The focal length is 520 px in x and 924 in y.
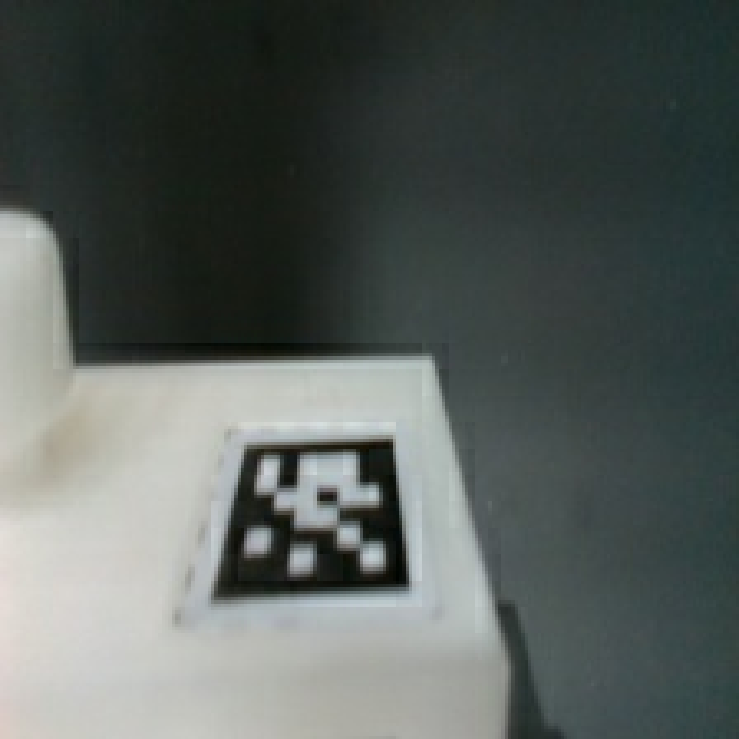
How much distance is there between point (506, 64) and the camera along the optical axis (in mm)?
133

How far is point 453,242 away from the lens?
142 mm

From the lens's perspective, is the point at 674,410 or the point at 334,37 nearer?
the point at 334,37

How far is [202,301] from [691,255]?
137 mm

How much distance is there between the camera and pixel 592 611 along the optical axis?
0.17 meters

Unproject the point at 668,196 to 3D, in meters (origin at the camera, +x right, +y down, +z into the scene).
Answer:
(0.082, -0.026, 0.146)

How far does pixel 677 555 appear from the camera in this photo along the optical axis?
0.17 m

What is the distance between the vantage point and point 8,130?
12.4 cm

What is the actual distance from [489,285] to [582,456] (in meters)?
0.04

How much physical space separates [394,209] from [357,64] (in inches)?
0.89

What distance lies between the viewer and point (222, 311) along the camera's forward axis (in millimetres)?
139

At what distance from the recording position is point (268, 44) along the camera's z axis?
0.13 metres

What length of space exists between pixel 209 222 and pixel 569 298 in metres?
0.10

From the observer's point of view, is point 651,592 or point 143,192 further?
point 651,592

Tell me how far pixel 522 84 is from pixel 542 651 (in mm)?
105

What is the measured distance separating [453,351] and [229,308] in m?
0.06

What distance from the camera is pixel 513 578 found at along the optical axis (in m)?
0.17

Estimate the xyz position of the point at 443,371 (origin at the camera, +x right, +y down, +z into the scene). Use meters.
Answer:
(0.020, 0.001, 0.150)

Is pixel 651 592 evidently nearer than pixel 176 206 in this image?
No

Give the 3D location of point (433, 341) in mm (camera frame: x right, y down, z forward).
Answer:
(17, -4, 148)

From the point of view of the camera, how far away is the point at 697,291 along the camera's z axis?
0.15m
